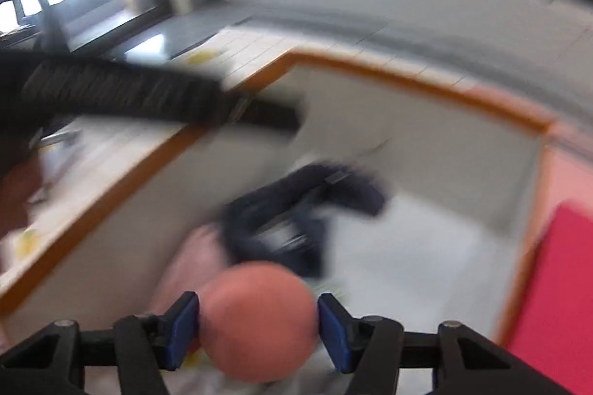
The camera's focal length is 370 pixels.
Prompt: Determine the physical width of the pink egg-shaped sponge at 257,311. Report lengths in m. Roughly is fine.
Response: Approximately 0.04 m.

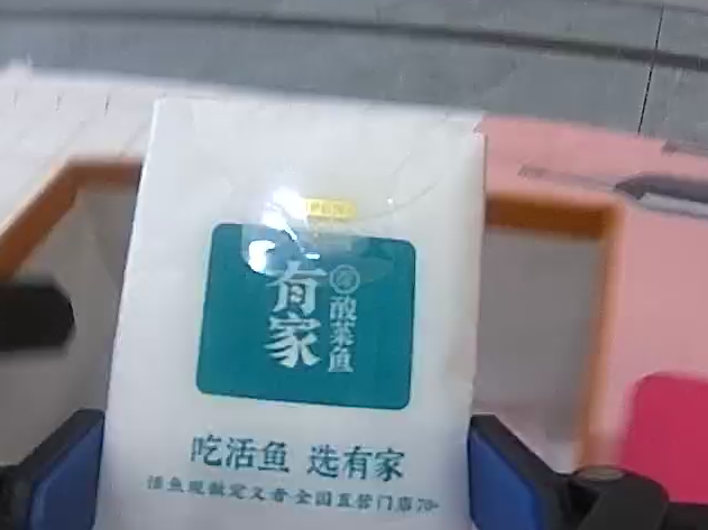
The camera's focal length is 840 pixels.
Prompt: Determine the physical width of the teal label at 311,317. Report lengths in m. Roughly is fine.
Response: Approximately 0.03 m.

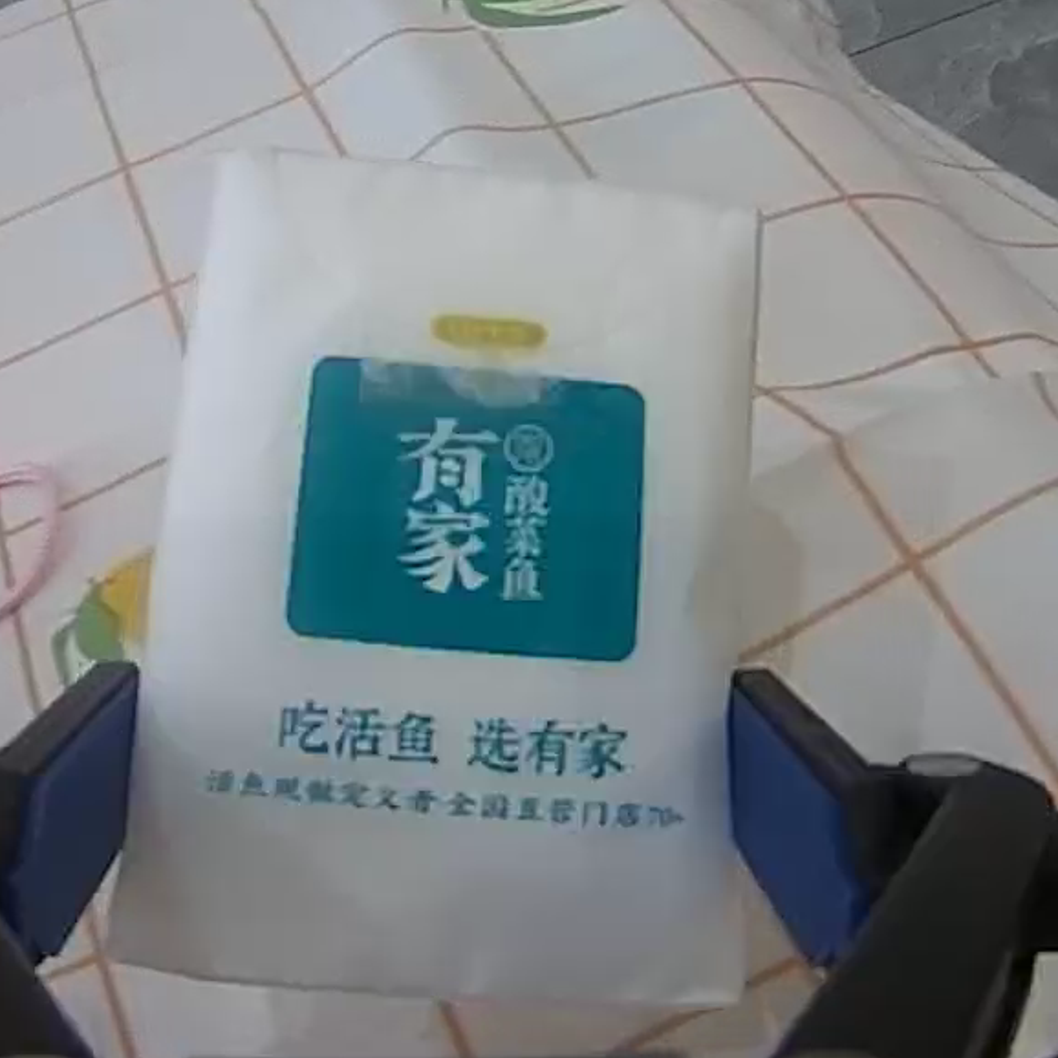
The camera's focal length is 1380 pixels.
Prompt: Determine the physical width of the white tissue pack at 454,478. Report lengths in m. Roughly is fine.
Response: Approximately 0.06 m.

